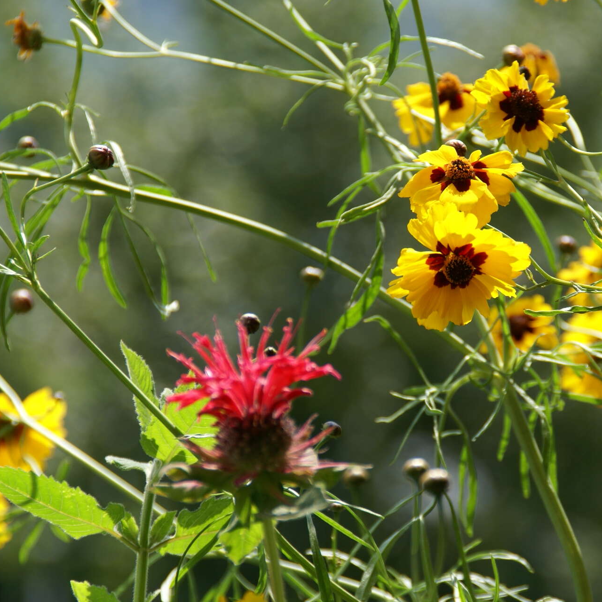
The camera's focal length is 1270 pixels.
Estimate the distance between the camera and the red bee balm flower at 254,404. Report lengths in centimetres. Digits only. -> 34.2
Is the width of the red bee balm flower at 254,404 above 2.3 cm? (yes/no) -> yes
Before I do anything, I need to know how wide the dark red flower center at 255,442 is. Report lengths in centimetres. Digits only. -> 1.9
How far does the dark red flower center at 255,442 sit from the red bee balm flower at 254,404? Report lengths in centimetres. Digits only. -> 1.3
